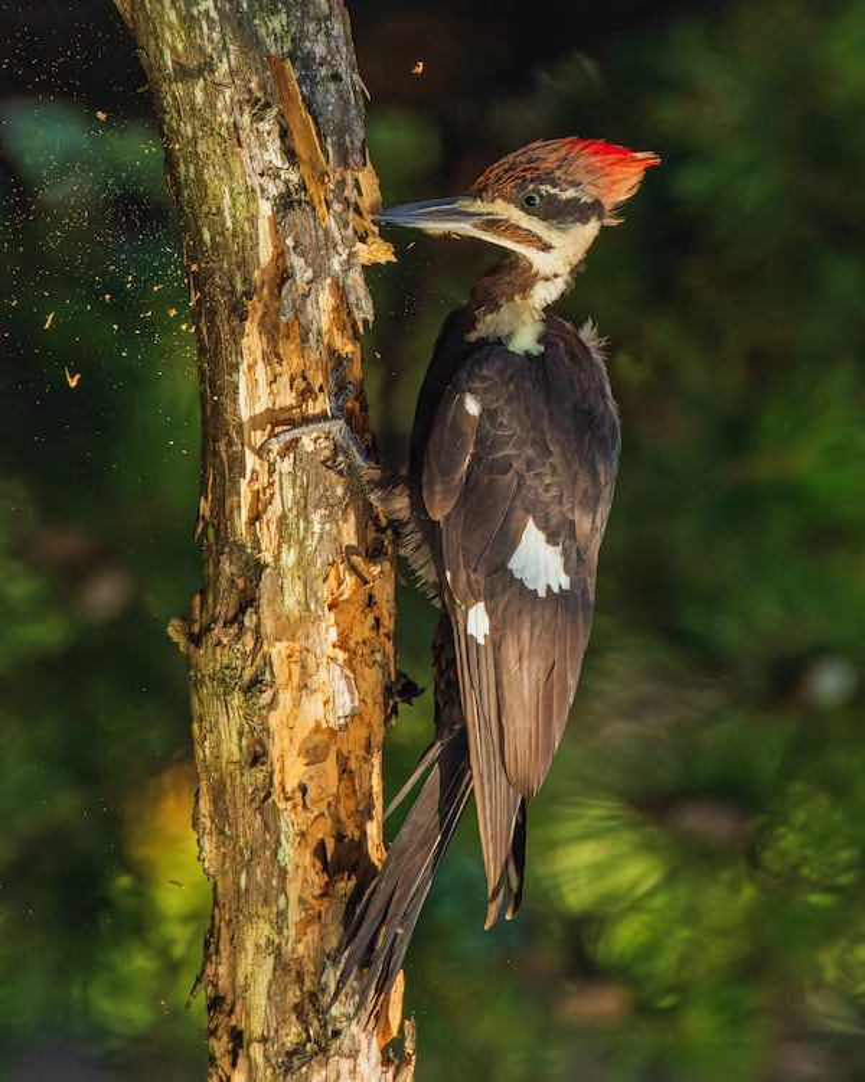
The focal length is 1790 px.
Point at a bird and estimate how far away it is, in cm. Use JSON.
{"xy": [500, 527], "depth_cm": 71.2}
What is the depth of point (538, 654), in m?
0.71
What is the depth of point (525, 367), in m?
0.72
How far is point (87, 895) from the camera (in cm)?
76.2
